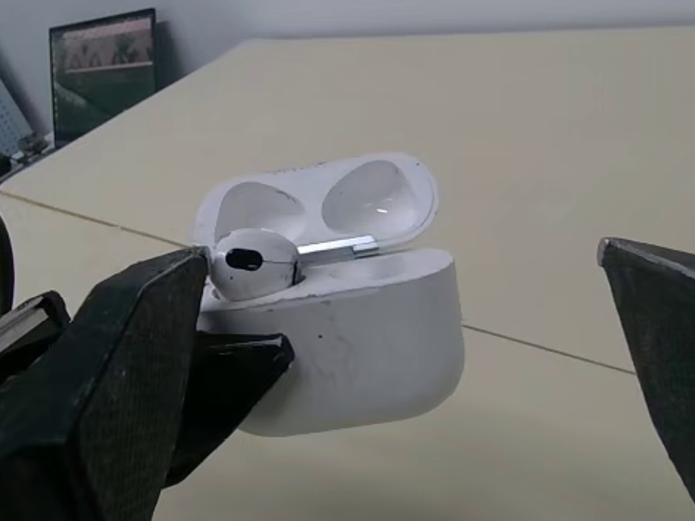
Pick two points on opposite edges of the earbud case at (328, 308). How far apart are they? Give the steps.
Real size ~ 5.3 cm
Edges: (307, 167), (346, 425)
Size in pixels = sqrt((346 - 307)**2 + (425 - 167)**2) = 261 px
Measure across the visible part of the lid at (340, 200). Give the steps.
Real size ~ 4.7 cm
Edges: (203, 200), (436, 200)
Size in pixels = 436 - 203 = 233 px
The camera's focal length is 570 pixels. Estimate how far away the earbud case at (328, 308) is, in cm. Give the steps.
Distance from the camera = focal length * real size / size in pixels = 570 * 5.3 / 261 = 11.6 cm
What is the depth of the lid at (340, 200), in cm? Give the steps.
Distance from the camera = focal length * real size / size in pixels = 570 * 4.7 / 233 = 11.5 cm
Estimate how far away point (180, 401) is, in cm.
8.6
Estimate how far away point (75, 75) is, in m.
1.03
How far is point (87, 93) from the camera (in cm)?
102.8
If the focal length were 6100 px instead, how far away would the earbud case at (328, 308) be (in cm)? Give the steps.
Distance from the camera = focal length * real size / size in pixels = 6100 * 5.3 / 261 = 123.9 cm
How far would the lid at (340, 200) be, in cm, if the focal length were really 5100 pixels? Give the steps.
Distance from the camera = focal length * real size / size in pixels = 5100 * 4.7 / 233 = 102.9 cm
